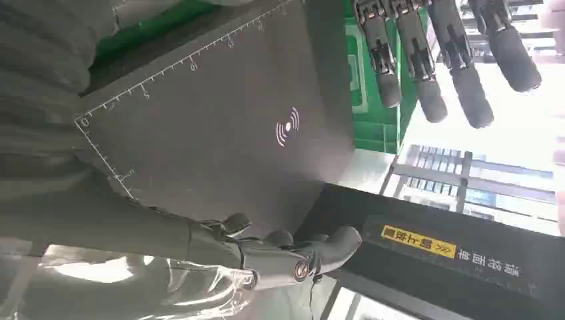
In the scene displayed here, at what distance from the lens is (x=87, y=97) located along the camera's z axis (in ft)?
0.520

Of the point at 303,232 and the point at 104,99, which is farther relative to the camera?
the point at 303,232

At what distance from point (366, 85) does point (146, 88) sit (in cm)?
44.7

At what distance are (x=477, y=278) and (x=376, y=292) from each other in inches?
4.54

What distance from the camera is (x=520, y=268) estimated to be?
0.323 meters

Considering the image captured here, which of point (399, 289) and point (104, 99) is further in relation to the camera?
point (399, 289)

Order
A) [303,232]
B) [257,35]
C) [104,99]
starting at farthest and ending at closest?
[303,232] > [257,35] > [104,99]

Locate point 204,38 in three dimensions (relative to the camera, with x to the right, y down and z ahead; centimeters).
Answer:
(-6.0, -9.5, 22.1)

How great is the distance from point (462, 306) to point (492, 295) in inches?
1.37

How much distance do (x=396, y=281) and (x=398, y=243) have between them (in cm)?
5.2

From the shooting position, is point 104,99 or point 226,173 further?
point 226,173

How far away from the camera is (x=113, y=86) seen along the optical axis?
170 millimetres

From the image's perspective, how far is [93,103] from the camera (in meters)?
0.162

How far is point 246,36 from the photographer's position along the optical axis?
0.260m

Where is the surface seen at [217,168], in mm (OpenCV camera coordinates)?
(-59, 6, 262)

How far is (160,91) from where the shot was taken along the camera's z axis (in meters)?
0.197

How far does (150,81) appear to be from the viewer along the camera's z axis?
0.621ft

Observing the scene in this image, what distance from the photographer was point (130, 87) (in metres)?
0.179

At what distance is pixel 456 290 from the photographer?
0.328m

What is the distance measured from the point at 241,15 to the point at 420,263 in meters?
0.348

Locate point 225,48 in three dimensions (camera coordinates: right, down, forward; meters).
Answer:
(-0.048, -0.095, 0.241)

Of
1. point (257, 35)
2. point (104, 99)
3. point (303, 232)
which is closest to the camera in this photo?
point (104, 99)

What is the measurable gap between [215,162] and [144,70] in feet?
0.324
